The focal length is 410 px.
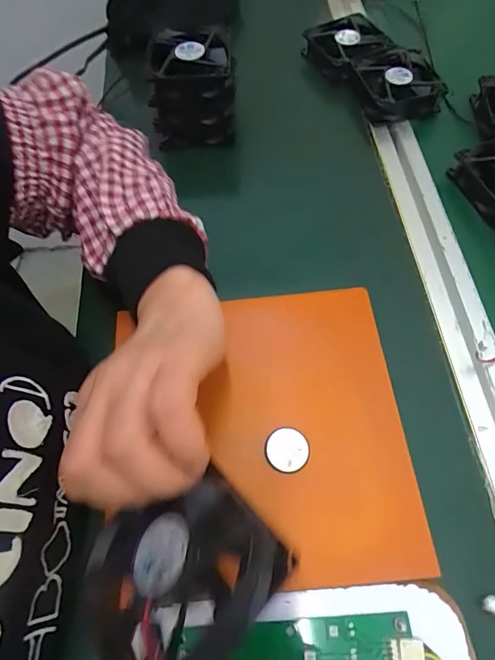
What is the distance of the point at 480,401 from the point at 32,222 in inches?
14.47

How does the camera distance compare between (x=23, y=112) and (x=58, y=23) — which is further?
(x=58, y=23)

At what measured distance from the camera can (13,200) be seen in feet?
0.92

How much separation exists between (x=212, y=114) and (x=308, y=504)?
1.188ft

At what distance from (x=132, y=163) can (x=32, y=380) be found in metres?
0.17

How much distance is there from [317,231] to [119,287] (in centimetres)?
39.2

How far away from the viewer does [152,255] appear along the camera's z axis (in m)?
0.28

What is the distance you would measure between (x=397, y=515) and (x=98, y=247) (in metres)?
0.27

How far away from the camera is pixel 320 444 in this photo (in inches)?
11.58

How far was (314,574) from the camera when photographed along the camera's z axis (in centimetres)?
26.3

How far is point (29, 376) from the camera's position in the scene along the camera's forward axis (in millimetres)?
239

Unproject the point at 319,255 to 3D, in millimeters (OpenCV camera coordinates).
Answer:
(120, -123, 676)

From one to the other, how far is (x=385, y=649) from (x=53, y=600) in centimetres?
18.7

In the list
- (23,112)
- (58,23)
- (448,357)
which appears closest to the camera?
(23,112)

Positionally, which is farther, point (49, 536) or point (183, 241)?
point (183, 241)

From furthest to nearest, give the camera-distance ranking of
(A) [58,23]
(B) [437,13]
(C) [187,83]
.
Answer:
(B) [437,13]
(A) [58,23]
(C) [187,83]

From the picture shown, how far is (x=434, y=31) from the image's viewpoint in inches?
25.36

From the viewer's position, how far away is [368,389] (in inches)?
11.41

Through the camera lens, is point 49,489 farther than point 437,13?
No

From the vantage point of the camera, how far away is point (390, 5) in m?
0.56

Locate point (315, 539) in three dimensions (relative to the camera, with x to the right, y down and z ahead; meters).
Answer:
(0.045, 0.140, 0.273)

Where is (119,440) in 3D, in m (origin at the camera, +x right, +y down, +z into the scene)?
(-0.053, 0.046, 0.169)

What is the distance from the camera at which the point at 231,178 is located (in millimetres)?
490
